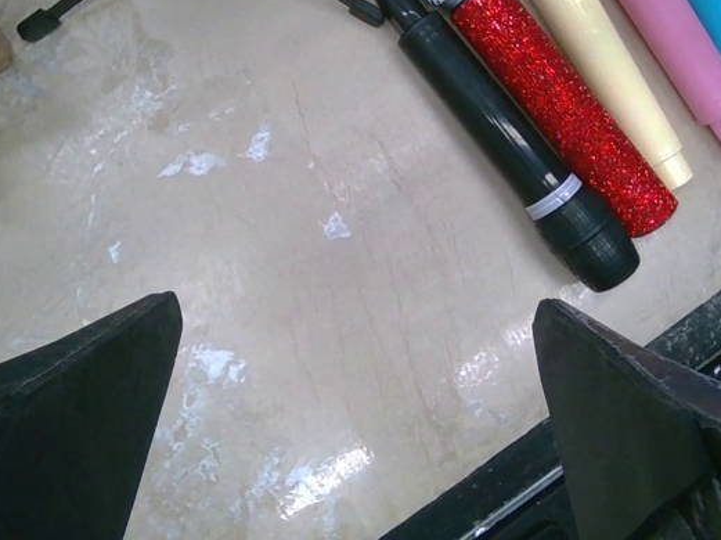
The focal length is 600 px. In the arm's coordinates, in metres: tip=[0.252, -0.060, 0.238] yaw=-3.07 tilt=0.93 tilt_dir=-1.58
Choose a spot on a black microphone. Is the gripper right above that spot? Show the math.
Black microphone: at (512, 140)
Spot straight below the gripper: (333, 280)
Gap right in the image ~ 0.105 m
Gap up in the image ~ 0.085 m
Image right, in the arm's axes = (cos(yaw), sin(yaw)) = (cos(-3.07), sin(-3.07)) = (-0.997, -0.072)
Image up, in the arm's axes = (-sin(yaw), cos(yaw)) = (0.072, -0.997)
Move = gap right * image right + gap up * image up = 0.105 * (-0.997, -0.072) + 0.085 * (0.072, -0.997) = (-0.099, -0.092) m
Target = tip + move = (0.252, -0.060) + (-0.099, -0.092) = (0.153, -0.152) m
Distance to move = sqrt((-0.099)**2 + (-0.092)**2) = 0.135 m
Lined up (within 0.02 m)? 0.135 >= 0.02, so no
